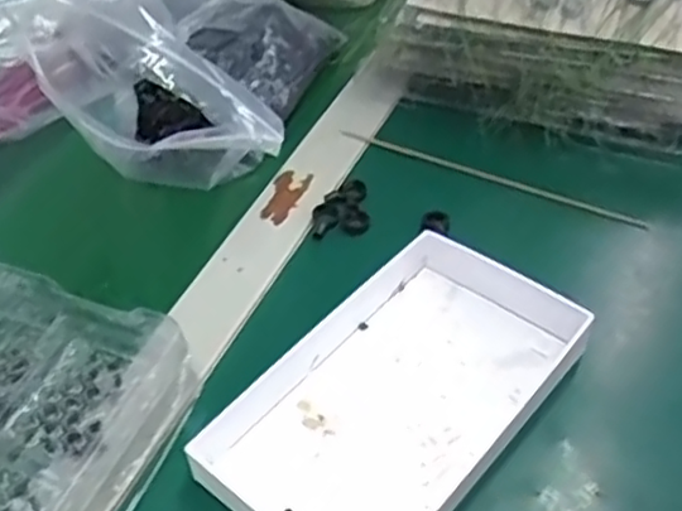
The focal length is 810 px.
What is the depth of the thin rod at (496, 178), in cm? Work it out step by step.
Edges: (343, 132), (649, 227)
Physical size ≈ 19.5 cm
Size in the image = √((649 - 343)² + (227 - 132)²) = 320 px
Distance from the camera = focal length × physical size / size in the image = 810 × 19.5 / 320 = 49.4 cm
